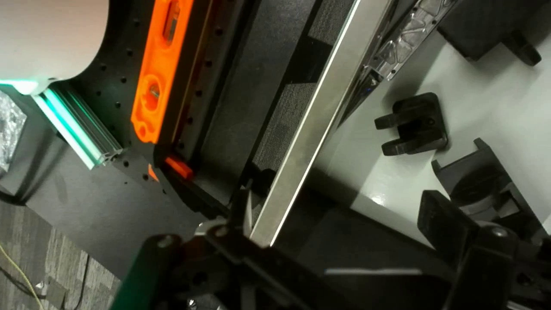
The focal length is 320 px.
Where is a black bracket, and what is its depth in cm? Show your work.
Location: (416, 116)
Edge pixels: (403, 99), (417, 153)
Apparent span = √((417 - 403)² + (153 - 99)²) = 56 px
Real span ≈ 3.9 cm
Distance = focal length · real span / apparent span = 320 · 3.9 / 56 = 22.3 cm
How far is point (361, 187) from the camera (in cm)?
25.7
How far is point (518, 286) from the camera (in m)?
0.112
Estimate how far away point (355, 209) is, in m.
0.264
